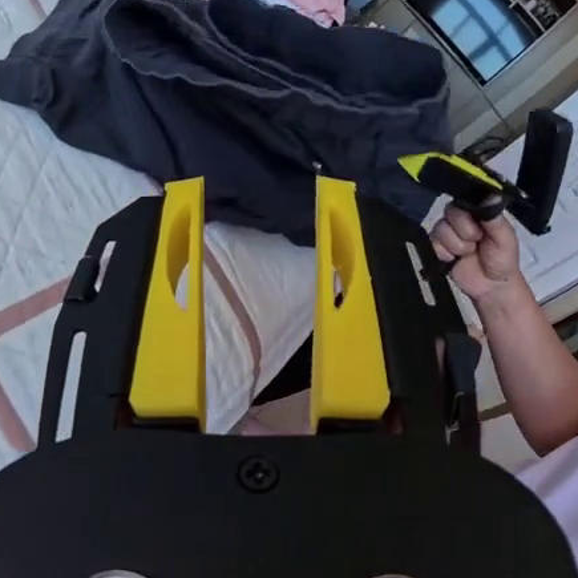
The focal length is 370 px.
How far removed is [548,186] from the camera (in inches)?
11.59

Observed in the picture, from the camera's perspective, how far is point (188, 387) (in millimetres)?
71

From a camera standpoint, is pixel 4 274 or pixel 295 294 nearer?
pixel 4 274

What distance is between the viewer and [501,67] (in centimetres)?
305.0

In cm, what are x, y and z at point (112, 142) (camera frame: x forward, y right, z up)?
(26.3, -14.4, 11.4)

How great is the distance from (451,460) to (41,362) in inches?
8.37

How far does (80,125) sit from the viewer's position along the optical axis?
0.244m

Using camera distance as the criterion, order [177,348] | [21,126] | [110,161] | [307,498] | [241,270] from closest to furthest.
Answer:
[307,498]
[177,348]
[21,126]
[110,161]
[241,270]

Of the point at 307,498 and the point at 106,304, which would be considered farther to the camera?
the point at 106,304

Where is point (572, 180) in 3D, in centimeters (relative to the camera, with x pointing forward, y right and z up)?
(183.5, 172.0, 52.2)

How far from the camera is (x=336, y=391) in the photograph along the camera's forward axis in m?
0.073

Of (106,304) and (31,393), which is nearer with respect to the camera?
(106,304)

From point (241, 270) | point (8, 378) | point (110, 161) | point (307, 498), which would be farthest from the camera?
point (241, 270)

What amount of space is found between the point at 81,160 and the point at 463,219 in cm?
33.1

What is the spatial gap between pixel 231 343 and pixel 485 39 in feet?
13.850

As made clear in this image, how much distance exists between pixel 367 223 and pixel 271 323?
0.261m

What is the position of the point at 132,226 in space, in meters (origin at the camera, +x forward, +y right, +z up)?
(0.094, -0.042, 0.016)

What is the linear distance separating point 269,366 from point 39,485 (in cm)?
32.0

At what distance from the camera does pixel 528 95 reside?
3.007m

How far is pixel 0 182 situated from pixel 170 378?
9.00 inches

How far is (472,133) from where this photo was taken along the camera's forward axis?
344.4cm

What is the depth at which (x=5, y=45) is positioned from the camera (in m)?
0.225

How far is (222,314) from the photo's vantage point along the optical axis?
1.001 ft
